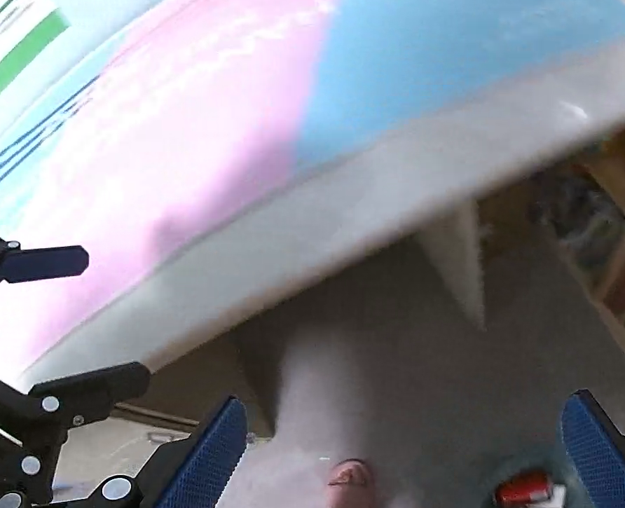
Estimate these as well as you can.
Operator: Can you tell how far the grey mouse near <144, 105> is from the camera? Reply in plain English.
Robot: I can't answer that: there isn't a grey mouse in the photo.
